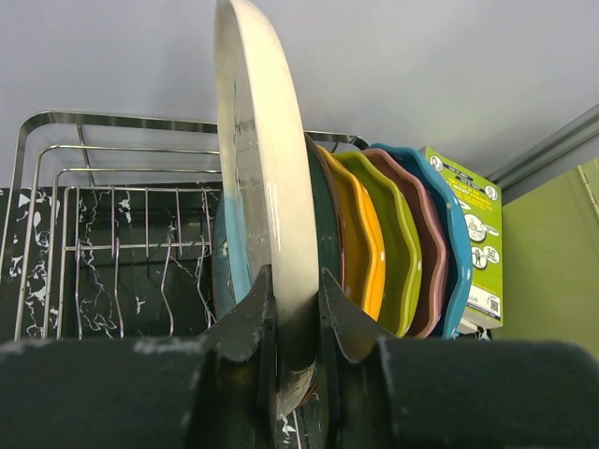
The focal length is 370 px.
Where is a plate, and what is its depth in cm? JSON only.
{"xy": [400, 234], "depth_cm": 24.6}
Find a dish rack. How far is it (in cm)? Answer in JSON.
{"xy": [105, 252], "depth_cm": 35.6}
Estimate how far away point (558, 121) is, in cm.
49.6
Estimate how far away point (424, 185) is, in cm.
26.3
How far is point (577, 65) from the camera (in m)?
0.388
